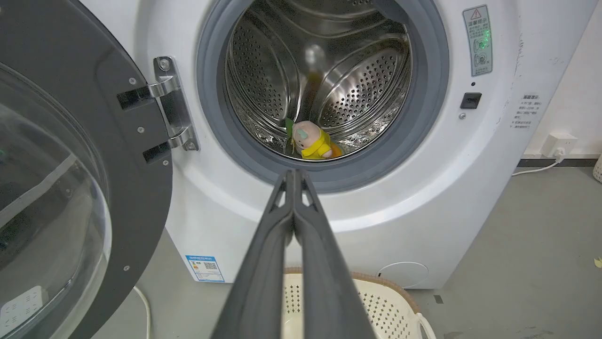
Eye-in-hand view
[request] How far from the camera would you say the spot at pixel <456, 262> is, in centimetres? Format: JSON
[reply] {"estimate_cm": 47.2}
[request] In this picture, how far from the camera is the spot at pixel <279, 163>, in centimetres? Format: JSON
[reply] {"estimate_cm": 45.2}
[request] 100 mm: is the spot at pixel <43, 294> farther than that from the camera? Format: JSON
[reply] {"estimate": true}
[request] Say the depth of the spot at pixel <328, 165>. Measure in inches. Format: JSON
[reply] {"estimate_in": 17.9}
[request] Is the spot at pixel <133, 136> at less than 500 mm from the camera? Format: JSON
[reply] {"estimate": true}
